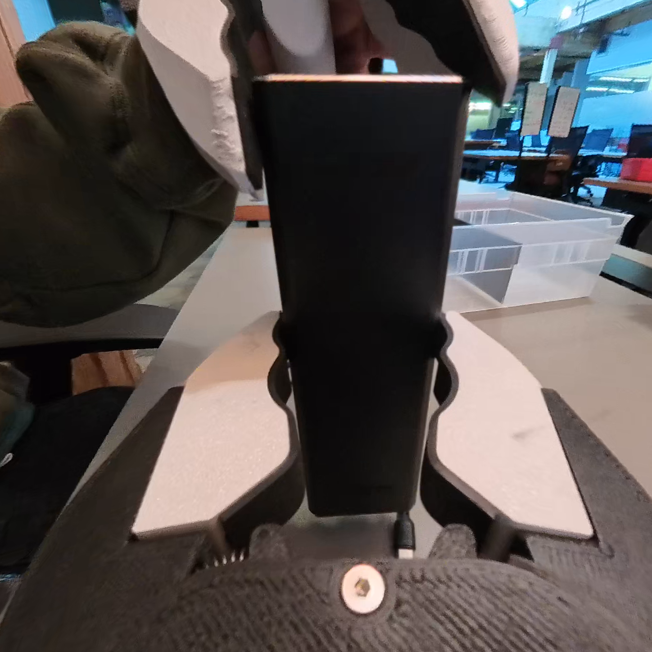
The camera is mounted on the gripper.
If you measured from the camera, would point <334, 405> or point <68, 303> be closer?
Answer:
Point <334, 405>.
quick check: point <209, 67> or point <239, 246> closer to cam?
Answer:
Point <209, 67>.
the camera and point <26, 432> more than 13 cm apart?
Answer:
Yes.
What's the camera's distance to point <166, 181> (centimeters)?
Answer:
About 21.2 cm.
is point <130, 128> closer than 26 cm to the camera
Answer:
Yes.
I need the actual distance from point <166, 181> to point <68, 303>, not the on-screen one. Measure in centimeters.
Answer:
About 13.3 cm.
